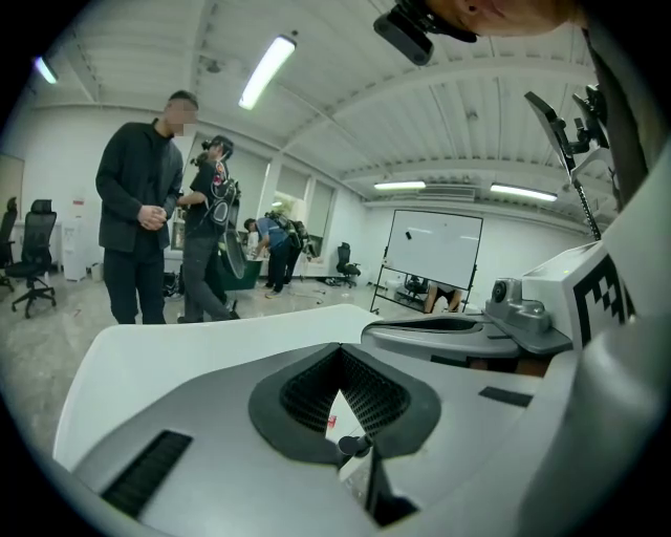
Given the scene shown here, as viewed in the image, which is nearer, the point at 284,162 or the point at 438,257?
the point at 438,257

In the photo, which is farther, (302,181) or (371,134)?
(302,181)

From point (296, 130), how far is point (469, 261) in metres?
3.262

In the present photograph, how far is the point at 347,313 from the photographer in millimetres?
1065

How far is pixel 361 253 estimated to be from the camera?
4872mm

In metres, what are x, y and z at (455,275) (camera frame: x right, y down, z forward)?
(1.408, 0.114, 1.653)

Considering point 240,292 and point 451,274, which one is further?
point 240,292

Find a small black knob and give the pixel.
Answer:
(354, 447)

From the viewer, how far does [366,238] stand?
186.98 inches

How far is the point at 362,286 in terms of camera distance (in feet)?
13.985

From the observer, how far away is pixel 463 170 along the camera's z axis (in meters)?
1.904

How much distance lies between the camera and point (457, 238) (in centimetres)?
163.9

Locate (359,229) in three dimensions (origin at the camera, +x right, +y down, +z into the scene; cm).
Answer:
(62.9, -111.5, 470.6)

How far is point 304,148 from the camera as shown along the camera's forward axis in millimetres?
2759

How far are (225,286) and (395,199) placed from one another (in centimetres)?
422.1

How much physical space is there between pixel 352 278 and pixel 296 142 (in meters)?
3.460

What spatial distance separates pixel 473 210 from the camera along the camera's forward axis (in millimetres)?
2799

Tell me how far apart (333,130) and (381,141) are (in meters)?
0.782
